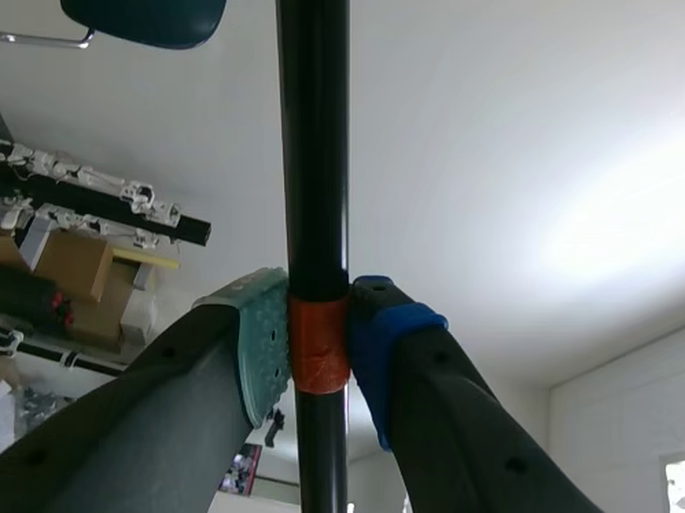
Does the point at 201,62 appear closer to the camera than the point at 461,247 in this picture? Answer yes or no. Yes
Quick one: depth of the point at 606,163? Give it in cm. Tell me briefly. I'd estimate 135 cm.
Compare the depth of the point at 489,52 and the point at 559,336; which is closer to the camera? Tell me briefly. The point at 489,52.
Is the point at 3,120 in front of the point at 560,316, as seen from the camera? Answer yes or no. Yes
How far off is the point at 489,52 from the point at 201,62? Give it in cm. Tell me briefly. Looks like 69 cm.
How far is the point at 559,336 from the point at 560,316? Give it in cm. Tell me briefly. I'd say 17 cm.
